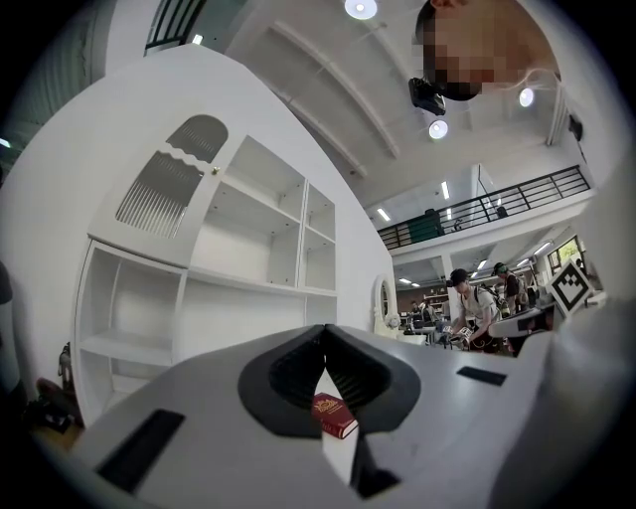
### How far does the camera sit from pixel [332, 259]? Report lengths in m. Number only.
0.88

### closer one? pixel [437, 184] / pixel [349, 294]
pixel [349, 294]

### What distance separates pixel [348, 145] from the camera? Report lengths in m. Number only.
4.33

### Please compute the straight-line distance between pixel [332, 259] and pixel [363, 134]. Report lengths in m. Number only.
5.07

### Is the camera more than 10 meters away from pixel [394, 201]? Return a boolean.
false

### So how far away from us is pixel [363, 134] in this picture? Report lengths in m. Number only.
3.95

### Need depth of pixel [365, 229] from the camera. Report lengths in m. Number only.
1.90

